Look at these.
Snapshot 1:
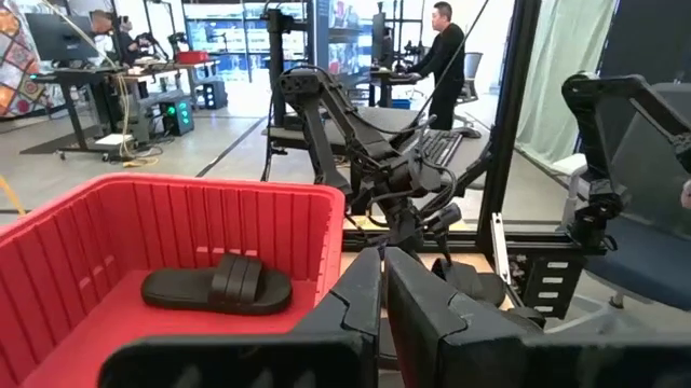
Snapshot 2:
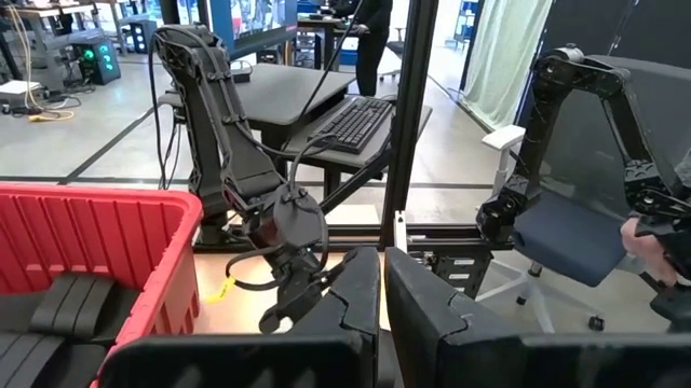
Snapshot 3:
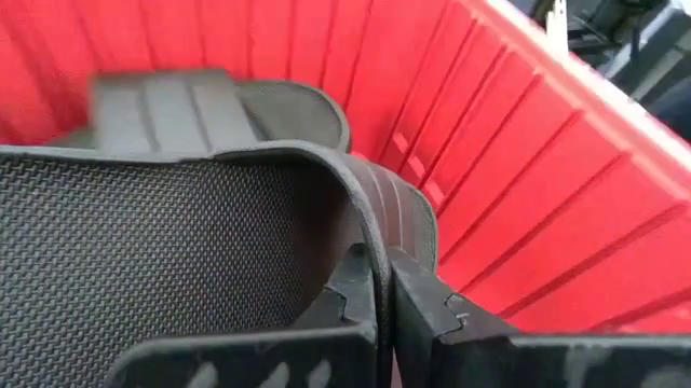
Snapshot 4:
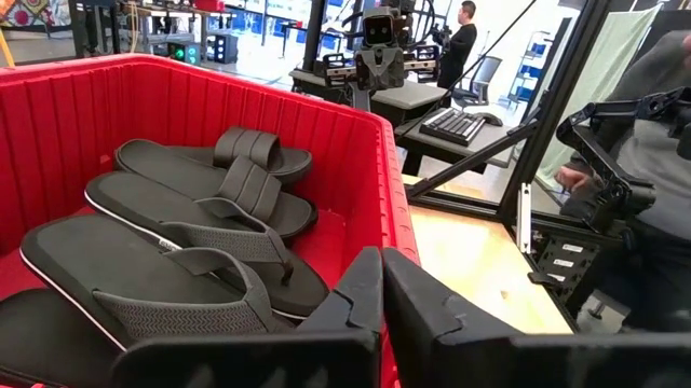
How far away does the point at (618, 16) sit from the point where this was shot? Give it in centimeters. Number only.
314.3
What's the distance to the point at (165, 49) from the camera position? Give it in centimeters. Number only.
475.3
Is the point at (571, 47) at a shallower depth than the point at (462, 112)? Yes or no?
Yes
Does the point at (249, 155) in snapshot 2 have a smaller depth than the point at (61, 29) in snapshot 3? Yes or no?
No
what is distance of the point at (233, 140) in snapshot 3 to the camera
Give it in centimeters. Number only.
19.1
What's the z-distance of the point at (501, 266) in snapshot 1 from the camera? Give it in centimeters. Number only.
73.1
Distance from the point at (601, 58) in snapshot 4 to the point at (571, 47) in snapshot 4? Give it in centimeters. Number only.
346.1
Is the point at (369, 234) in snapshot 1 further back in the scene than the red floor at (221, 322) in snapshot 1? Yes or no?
Yes
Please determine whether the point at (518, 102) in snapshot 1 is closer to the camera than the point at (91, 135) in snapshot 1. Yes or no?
Yes
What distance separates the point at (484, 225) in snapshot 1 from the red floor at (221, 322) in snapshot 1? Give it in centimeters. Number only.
58.0
